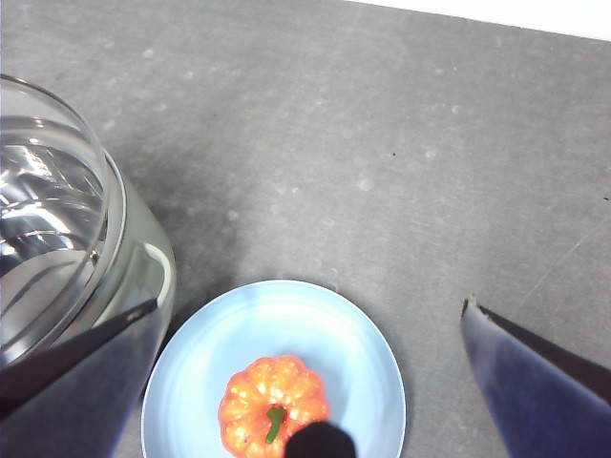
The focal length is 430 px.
<question>To move the lid to the centre of the picture, should it be slid left or right?</question>
<answer>right</answer>
<question>Would shoving the lid rightward bring it closer to the middle of the picture?</question>
<answer>yes</answer>
